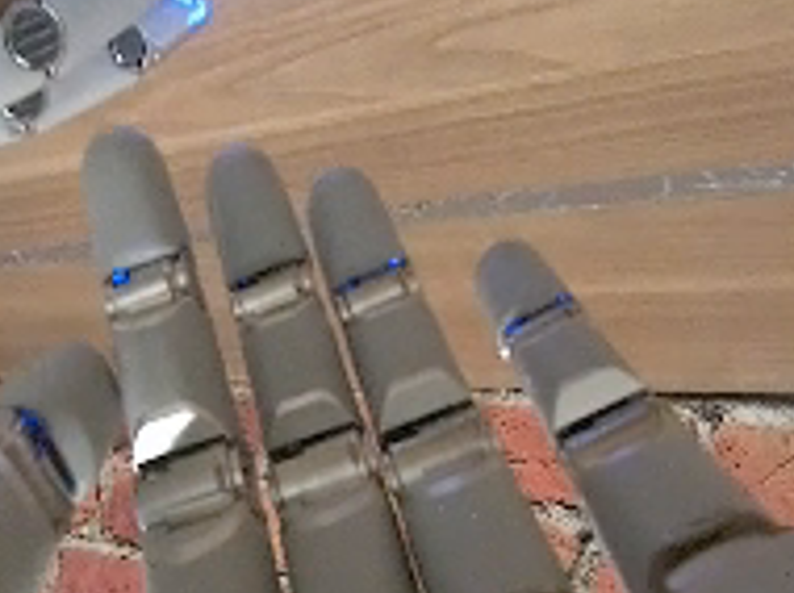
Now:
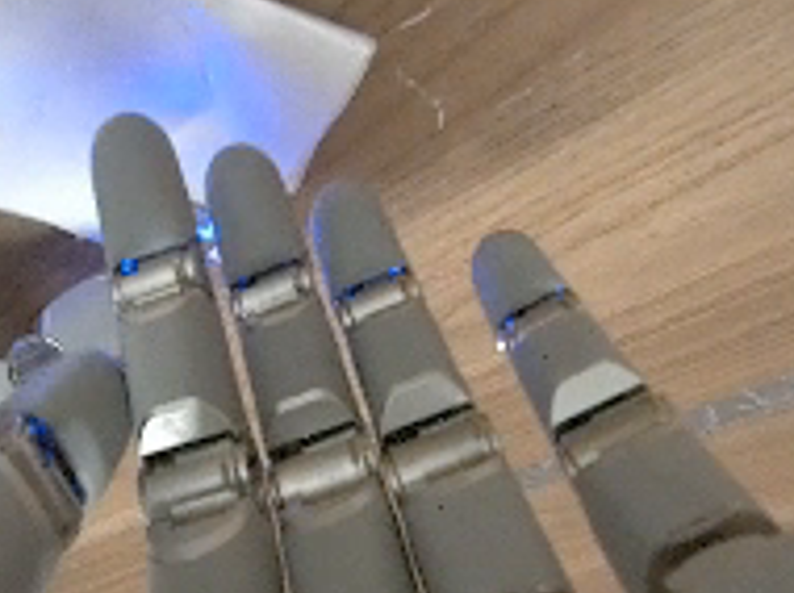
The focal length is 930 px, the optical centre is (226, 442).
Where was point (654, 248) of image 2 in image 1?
[659, 17]
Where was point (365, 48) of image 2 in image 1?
out of view
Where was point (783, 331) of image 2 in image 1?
[756, 125]
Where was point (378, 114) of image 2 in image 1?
out of view
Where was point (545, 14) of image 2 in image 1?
out of view
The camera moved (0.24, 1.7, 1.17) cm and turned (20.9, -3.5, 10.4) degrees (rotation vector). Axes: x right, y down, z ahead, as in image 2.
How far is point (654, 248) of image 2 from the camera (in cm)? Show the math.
In image 1: (659, 17)
Lens distortion: small, but non-square pixels can throw off triangulation
Depth by eye ≈ 24.0 cm
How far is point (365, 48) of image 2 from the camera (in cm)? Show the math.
In image 1: out of view, so can't triangulate
Depth by eye ≈ 18.7 cm
